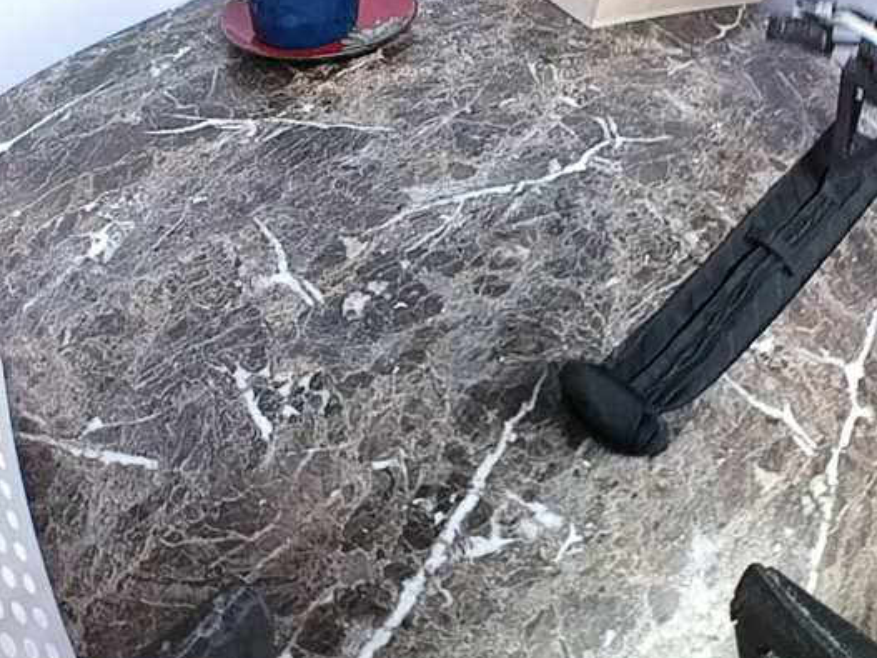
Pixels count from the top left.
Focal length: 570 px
What lateral correction lines the TCP up with the black fabric at column 714, row 317? Use millimeters. No need to be exact. -> Right by 121 millimeters.
gripper pushed 130 millimeters where it points... still short of the black fabric at column 714, row 317? (Y/N) -> Y.
